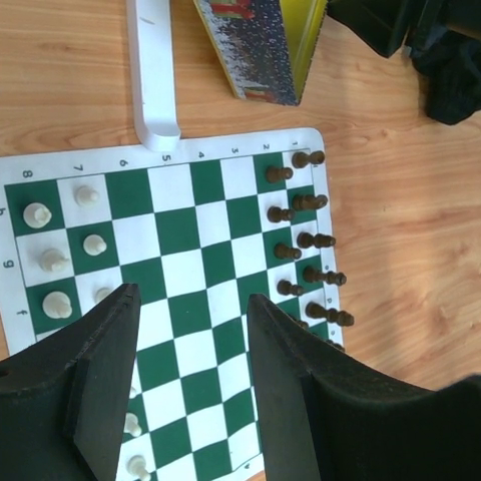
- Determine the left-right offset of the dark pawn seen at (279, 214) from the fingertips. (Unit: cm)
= 7.7 right
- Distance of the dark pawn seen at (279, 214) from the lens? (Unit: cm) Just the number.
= 41.2
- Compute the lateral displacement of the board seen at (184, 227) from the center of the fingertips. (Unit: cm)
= 1.1 left
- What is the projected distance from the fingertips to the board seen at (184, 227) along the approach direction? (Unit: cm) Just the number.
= 17.2
